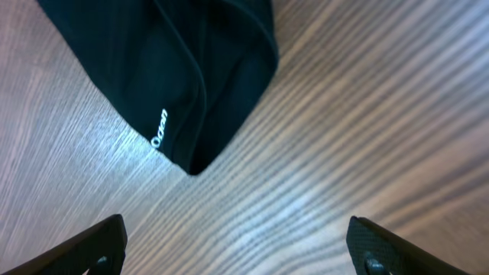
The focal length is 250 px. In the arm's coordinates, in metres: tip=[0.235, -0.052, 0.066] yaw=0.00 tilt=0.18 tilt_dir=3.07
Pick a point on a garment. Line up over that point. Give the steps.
Garment: pixel (177, 56)
Going straight down, the gripper lands at: (263, 142)
Gap right in the picture ≈ -0.055 m
Gap up in the picture ≈ 0.054 m
Picture right, in the arm's axes = (cos(yaw), sin(yaw)) = (cos(0.00), sin(0.00)) = (1.000, 0.000)
Picture up, in the arm's axes = (-sin(yaw), cos(yaw)) = (0.000, 1.000)
Move = gap right × picture right + gap up × picture up = -0.055 × (1.000, 0.000) + 0.054 × (0.000, 1.000) = (-0.055, 0.054) m
Goal = tip + move = (0.235, -0.052) + (-0.055, 0.054) = (0.180, 0.002) m
Distance to move = √((-0.055)² + 0.054²) = 0.077 m
Lined up before the move (within 0.02 m)? 0.077 ≥ 0.02, so no
